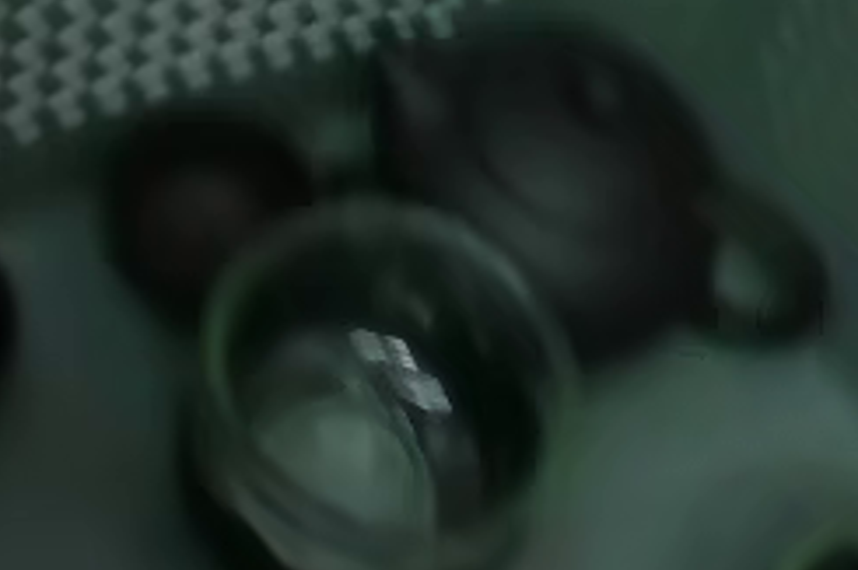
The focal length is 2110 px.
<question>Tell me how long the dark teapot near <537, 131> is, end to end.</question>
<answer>0.106 metres</answer>
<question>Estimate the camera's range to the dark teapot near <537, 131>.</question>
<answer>0.458 metres</answer>
